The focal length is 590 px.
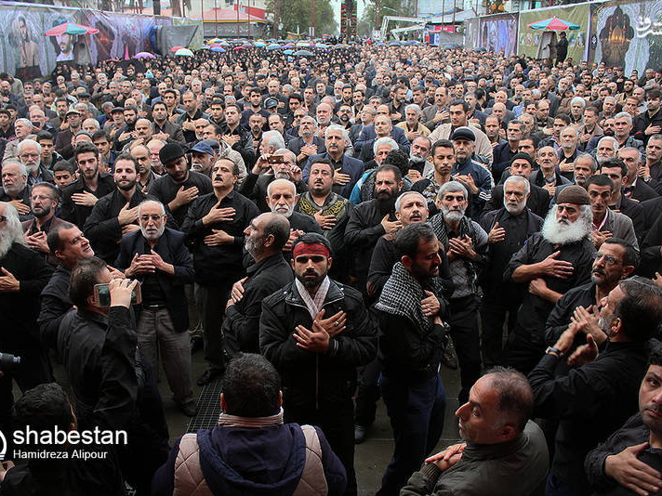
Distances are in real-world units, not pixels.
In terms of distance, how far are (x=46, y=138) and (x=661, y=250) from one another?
752cm

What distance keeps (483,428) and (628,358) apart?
989mm

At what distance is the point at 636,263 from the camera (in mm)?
3661

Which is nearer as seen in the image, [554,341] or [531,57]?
[554,341]

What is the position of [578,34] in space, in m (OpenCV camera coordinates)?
(10.94, -9.42, 26.19)

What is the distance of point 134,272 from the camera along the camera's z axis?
15.9 feet

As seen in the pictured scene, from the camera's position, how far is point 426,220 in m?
4.69

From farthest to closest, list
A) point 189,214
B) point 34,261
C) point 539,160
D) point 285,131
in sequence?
point 285,131
point 539,160
point 189,214
point 34,261

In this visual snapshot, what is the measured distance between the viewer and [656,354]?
2.47 metres

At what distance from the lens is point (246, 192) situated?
6772 millimetres

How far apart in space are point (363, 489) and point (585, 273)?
7.50 feet

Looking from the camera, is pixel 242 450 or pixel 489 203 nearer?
pixel 242 450

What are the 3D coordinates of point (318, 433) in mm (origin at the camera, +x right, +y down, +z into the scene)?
(-55, 816, 2607)

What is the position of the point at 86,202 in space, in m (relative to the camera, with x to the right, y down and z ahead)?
(-2.52, -0.47, 6.10)

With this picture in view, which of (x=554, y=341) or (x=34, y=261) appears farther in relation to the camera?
(x=34, y=261)

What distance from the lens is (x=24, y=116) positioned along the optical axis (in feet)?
44.1

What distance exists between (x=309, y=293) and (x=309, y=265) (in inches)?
7.2

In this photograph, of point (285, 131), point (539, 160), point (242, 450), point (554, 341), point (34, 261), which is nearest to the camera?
point (242, 450)

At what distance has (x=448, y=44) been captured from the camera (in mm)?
56988

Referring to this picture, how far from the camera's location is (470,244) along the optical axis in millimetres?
4896

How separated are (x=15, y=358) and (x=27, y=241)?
2.00m

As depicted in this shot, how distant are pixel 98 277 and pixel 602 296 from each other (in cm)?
301

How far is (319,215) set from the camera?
5656mm
